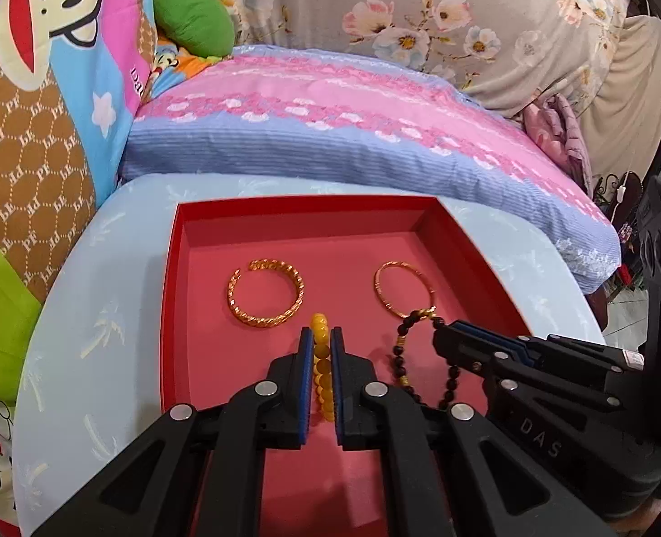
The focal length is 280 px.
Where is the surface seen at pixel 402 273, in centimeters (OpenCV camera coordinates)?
(6.6, 0.4, 25.0)

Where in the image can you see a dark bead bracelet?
[411, 358]

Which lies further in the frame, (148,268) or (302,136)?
(302,136)

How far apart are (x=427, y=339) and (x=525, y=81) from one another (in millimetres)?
1257

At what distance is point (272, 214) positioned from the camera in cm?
22.2

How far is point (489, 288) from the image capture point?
207mm

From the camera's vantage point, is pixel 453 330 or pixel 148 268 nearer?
pixel 453 330

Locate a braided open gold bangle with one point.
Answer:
[267,292]

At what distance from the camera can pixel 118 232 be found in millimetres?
215

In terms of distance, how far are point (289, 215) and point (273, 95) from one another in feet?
1.076

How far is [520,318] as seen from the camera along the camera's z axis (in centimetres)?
17.7

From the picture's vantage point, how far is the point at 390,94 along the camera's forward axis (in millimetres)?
600

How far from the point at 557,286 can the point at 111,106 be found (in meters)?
0.639

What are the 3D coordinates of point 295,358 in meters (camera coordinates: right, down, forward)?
(-0.013, 0.033, 0.099)

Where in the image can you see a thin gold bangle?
[405,287]

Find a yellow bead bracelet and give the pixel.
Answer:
(321, 367)

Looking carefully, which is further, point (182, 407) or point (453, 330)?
point (453, 330)

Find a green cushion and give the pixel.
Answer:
[192,18]

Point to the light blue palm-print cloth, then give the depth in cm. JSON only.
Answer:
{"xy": [95, 330], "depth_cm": 15.2}

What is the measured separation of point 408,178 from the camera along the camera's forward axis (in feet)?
1.238

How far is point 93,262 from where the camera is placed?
18.7cm

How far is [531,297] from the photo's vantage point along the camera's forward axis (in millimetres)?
267

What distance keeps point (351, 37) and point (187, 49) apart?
61.4 centimetres
